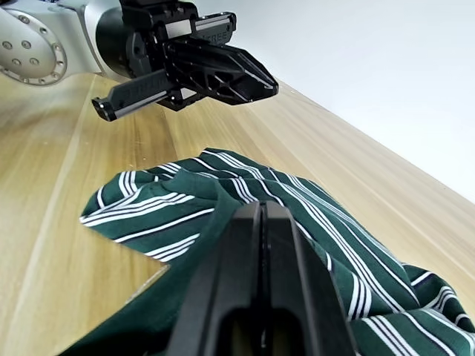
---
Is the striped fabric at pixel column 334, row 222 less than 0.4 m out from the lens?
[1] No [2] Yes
2
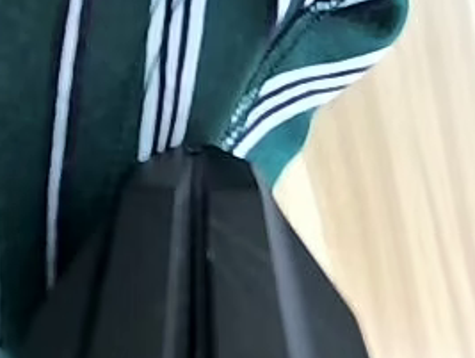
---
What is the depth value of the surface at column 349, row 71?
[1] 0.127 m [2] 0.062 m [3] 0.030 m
1
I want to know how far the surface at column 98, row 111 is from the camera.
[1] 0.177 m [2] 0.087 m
2
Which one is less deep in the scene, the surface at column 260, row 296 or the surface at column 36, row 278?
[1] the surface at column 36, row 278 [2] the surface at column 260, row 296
2
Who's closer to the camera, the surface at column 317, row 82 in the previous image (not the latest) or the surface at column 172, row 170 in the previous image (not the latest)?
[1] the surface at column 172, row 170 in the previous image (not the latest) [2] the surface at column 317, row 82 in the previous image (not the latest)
1
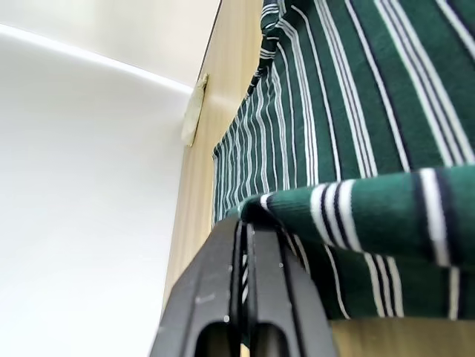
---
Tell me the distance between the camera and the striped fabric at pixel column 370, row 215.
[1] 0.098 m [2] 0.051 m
2
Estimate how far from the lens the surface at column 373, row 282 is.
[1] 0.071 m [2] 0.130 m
1
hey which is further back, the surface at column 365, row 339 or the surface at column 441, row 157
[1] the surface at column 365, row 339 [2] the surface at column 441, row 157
1
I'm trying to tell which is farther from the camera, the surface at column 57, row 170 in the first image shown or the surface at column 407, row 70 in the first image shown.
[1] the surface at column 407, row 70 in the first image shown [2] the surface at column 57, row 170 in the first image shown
1
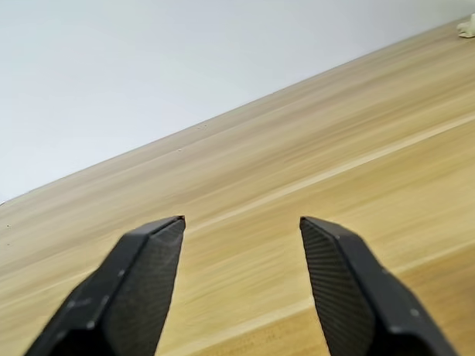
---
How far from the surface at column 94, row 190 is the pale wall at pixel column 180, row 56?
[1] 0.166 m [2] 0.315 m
2
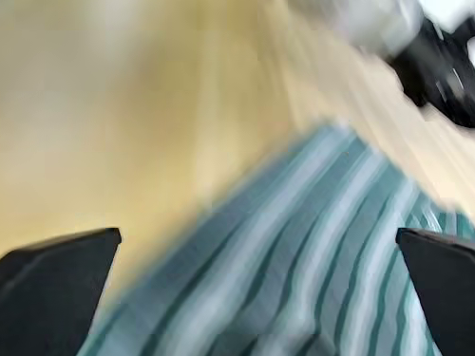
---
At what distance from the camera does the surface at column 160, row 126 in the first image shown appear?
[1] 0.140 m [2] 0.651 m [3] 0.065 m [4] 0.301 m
4
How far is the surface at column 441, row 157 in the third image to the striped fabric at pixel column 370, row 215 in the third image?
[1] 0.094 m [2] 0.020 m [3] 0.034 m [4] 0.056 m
3
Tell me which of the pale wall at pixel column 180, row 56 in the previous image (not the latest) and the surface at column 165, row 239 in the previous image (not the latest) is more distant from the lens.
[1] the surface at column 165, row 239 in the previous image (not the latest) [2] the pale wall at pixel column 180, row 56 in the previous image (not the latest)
2
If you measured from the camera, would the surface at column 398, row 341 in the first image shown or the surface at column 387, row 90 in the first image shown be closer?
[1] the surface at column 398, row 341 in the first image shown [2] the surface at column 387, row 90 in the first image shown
1
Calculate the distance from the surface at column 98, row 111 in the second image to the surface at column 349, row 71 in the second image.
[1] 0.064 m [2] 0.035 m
1
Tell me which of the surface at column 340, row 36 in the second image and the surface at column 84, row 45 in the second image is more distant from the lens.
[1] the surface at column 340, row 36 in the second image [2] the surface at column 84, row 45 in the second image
1
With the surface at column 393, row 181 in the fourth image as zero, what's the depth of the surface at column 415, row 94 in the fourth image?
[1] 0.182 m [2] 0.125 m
2
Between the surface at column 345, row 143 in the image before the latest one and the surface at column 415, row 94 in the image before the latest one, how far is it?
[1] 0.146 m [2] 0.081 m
1
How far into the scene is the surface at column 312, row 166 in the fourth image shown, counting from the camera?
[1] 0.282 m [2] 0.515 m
1
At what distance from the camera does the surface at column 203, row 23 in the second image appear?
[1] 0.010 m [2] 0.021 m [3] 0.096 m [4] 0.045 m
3
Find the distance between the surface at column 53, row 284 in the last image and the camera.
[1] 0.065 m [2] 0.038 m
1
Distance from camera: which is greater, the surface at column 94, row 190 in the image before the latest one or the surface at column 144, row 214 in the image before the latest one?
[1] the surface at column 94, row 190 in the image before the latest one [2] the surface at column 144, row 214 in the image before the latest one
1
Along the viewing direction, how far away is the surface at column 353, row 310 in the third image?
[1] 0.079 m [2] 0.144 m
1
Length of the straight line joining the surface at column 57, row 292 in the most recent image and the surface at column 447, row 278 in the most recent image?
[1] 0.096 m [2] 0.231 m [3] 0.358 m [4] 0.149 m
1
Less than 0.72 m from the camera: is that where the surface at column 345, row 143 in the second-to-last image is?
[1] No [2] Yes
2
